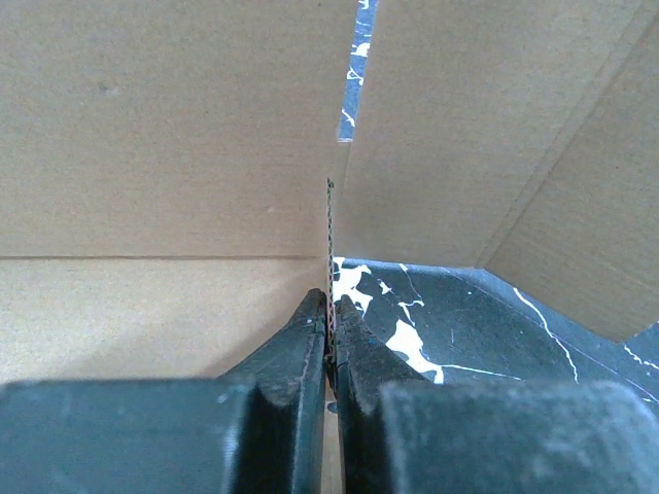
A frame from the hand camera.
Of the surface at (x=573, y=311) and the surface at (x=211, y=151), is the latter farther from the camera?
nope
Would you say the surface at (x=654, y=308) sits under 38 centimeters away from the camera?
yep
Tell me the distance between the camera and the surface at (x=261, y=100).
Somewhere near 11.7 centimeters.
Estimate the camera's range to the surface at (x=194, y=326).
Its depth is about 16.2 centimeters.
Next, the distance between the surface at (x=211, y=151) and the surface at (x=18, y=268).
About 9.4 centimeters apart.
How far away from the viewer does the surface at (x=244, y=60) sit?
That's 10.7 centimeters.
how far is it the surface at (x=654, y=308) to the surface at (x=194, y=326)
Somewhere around 16.8 centimeters.
